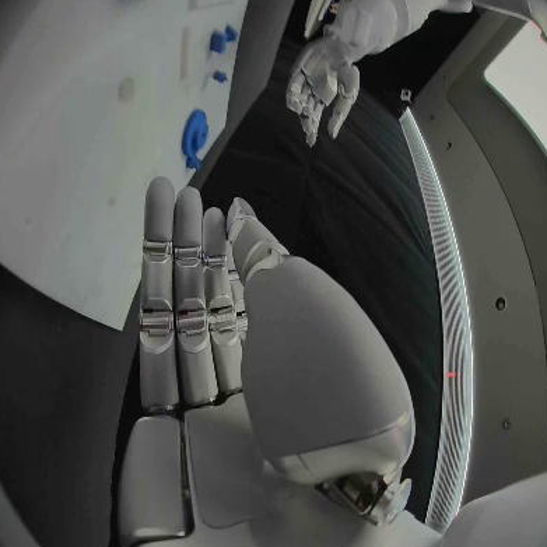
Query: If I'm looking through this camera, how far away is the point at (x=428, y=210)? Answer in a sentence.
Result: That's 146cm.
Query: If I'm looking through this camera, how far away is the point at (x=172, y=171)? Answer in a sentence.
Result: That's 24cm.
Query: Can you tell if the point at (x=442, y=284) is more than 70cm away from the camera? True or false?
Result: True.
